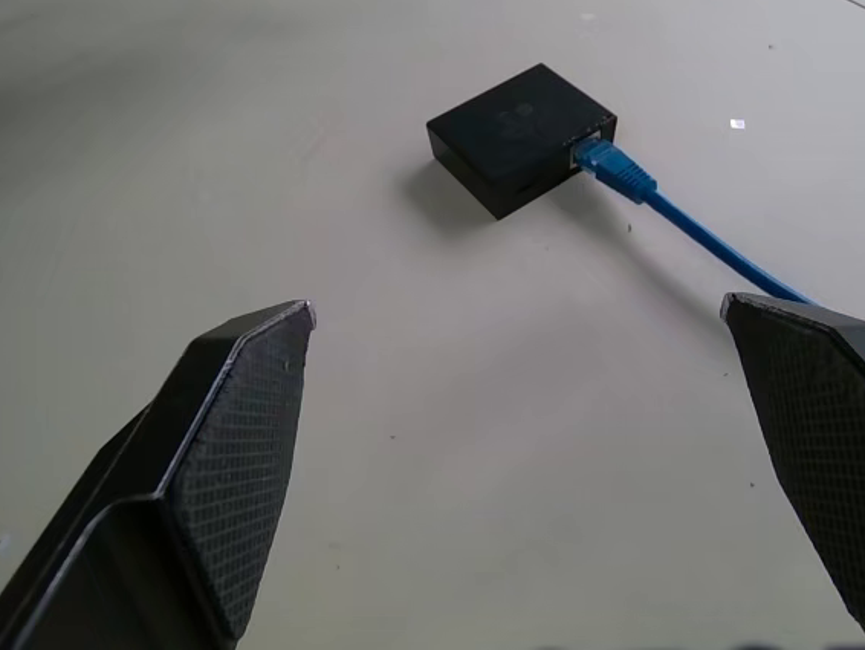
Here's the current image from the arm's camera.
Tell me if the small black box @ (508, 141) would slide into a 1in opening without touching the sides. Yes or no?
no
